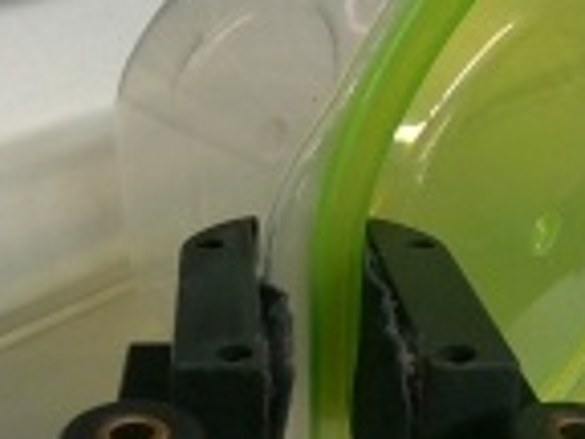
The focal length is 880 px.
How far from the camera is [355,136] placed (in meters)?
0.098

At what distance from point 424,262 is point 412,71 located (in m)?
0.021

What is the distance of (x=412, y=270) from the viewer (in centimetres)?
9.6

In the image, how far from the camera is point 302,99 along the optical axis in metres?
0.128

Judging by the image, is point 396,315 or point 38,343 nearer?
point 396,315

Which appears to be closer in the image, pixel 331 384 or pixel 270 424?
pixel 270 424

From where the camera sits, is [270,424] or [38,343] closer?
[270,424]

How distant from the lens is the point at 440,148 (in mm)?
131

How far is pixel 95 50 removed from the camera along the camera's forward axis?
222 mm

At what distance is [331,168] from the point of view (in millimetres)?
99

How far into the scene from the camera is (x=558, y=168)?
14.6cm

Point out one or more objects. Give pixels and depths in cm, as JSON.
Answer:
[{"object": "yellow-green lid", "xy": [517, 148], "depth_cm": 14.0}]

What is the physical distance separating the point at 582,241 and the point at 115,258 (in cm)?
9.3

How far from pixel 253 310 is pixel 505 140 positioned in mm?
67

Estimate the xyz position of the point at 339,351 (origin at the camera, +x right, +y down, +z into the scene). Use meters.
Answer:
(0.005, 0.016, 0.105)

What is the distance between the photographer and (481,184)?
13.9cm

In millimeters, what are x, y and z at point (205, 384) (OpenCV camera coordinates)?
(-8, 14, 76)
